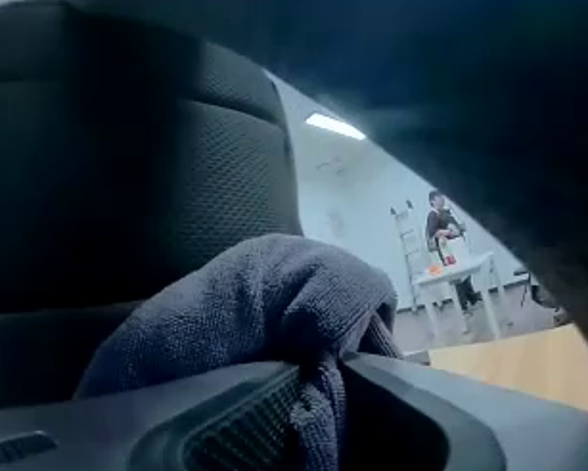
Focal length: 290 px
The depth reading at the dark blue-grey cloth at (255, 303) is 10.8 centimetres.
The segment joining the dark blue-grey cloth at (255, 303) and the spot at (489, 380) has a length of 46.4 centimetres.
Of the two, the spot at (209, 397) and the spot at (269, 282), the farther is the spot at (269, 282).
